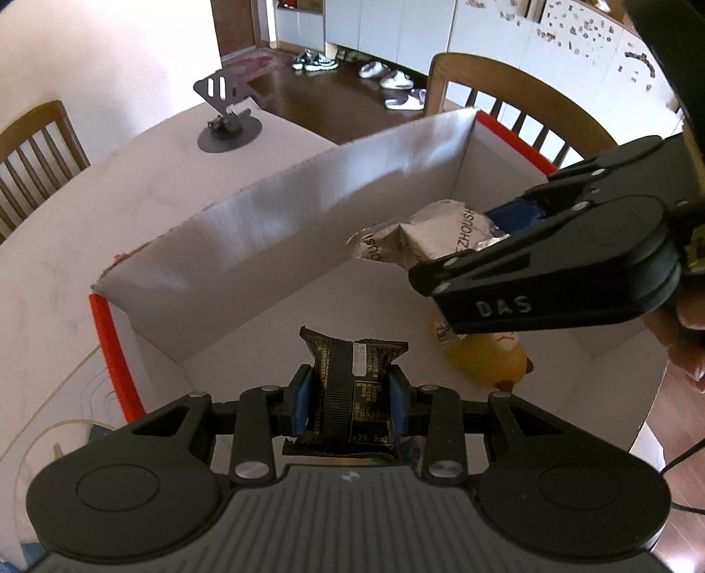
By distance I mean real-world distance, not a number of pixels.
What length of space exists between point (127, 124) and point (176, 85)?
0.212 m

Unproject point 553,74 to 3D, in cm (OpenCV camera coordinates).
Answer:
(96.6, -104.4, 108.2)

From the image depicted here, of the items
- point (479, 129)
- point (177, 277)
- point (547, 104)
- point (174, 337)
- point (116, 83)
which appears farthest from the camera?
point (116, 83)

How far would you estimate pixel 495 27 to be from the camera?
1.098 meters

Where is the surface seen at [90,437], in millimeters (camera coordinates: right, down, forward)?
(-205, 114, 183)

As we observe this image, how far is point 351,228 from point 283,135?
20.1 cm

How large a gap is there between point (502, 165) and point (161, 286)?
0.242m

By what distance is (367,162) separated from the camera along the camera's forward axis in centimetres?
19.1

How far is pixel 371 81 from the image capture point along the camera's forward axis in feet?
6.211

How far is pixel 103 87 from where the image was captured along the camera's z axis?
0.641 m

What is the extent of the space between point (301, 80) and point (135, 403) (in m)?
2.330

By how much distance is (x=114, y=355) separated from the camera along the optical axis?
4.50 inches

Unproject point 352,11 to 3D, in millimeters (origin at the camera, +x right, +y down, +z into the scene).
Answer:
(16, -1824, 1547)

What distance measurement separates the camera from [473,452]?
0.634 ft

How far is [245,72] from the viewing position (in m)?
1.963

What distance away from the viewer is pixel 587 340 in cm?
22.3

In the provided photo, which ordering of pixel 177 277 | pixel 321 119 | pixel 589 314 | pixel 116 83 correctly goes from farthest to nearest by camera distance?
1. pixel 321 119
2. pixel 116 83
3. pixel 177 277
4. pixel 589 314

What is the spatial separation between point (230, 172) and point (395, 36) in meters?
1.914

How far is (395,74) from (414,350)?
2127mm

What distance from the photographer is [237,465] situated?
2.37 inches

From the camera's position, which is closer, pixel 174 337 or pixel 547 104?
pixel 174 337

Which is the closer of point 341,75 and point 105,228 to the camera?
point 105,228

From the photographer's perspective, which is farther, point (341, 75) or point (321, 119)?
point (341, 75)
